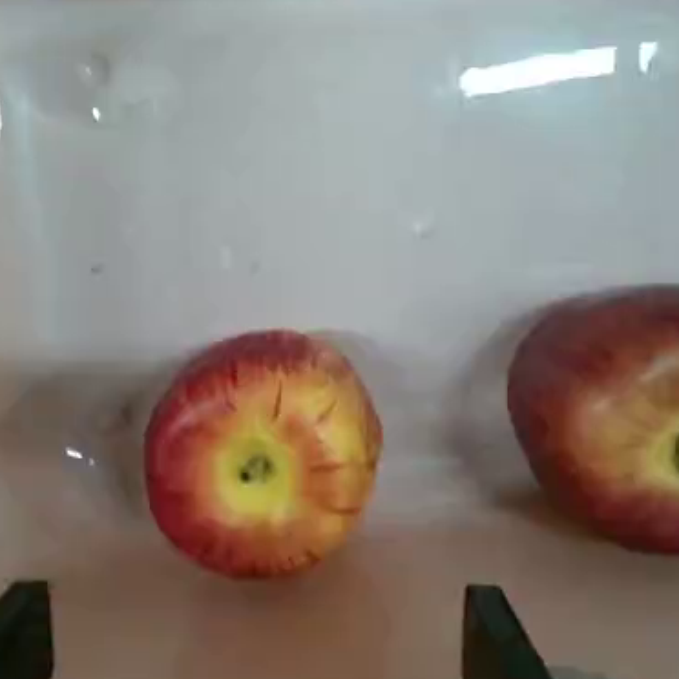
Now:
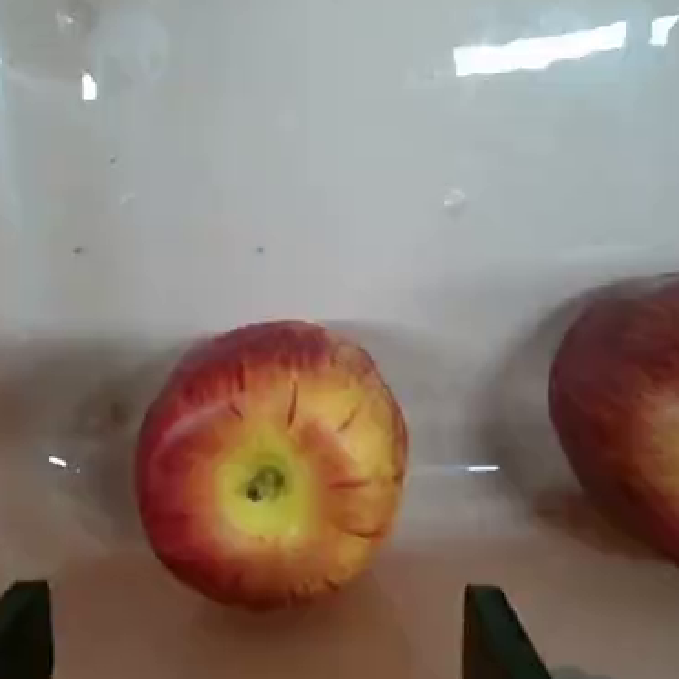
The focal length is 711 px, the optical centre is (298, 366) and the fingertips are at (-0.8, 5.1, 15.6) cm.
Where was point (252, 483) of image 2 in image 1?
[244, 468]
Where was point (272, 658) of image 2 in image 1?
[262, 620]
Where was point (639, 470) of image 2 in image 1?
[573, 458]
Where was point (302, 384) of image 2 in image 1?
[286, 382]
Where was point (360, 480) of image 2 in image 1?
[336, 465]
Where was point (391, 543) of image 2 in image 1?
[365, 520]
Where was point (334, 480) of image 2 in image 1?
[314, 465]
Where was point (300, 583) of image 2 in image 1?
[285, 554]
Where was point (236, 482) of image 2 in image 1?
[230, 467]
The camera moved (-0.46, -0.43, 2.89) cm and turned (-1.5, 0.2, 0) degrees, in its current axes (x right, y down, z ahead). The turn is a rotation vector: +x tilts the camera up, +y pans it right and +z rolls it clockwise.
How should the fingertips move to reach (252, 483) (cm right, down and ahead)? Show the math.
Same point in image 1: (244, 468)
Lens distortion: small
Without the rotation = (244, 468) rotated by (1.5, -0.2, 0) degrees = (242, 449)
Parallax in y = 449 − 483 = -34 px
Pixels from centre = 449 − 366 = 83 px
Depth = (focal length × move down − pixels from centre × move ahead) ÷ parallax = (711 × (-0.43) − 83 × 2.89) ÷ (-34) = (-305.73 − 239.87) ÷ (-34) = -545.6 ÷ (-34) = 16.0 cm
Right of the camera = (x − centre x) × depth ÷ focal length = (252 − 298) × 16.0 ÷ 711 = -1.0 cm
Down from the camera = (y − centre y) × depth ÷ focal length = (483 − 366) × 16.0 ÷ 711 = 2.6 cm
From the fingertips = (right, down, depth) − fingertips = (-1.0, 2.6, 16.0) − (-0.8, 5.1, 15.6) = (-0.2, -2.5, 0.4) cm
Would the fingertips close on that exact spot? no
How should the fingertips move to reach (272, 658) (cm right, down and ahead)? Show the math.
Same point in image 1: (262, 620)
Lens distortion: small
Without the rotation = (262, 620) rotated by (1.5, -0.2, 0) degrees = (260, 599)
Parallax in y = 599 − 658 = -59 px
Pixels from centre = 599 − 366 = 233 px
Depth = (focal length × move down − pixels from centre × move ahead) ÷ parallax = (711 × (-0.43) − 233 × 2.89) ÷ (-59) = (-305.73 − 673.37) ÷ (-59) = -979.1 ÷ (-59) = 16.6 cm
Right of the camera = (x − centre x) × depth ÷ focal length = (272 − 298) × 16.6 ÷ 711 = -0.6 cm
Down from the camera = (y − centre y) × depth ÷ focal length = (658 − 366) × 16.6 ÷ 711 = 6.8 cm
From the fingertips = (right, down, depth) − fingertips = (-0.6, 6.8, 16.6) − (-0.8, 5.1, 15.6) = (0.2, 1.7, 1.0) cm
Would the fingertips close on that exact spot? no
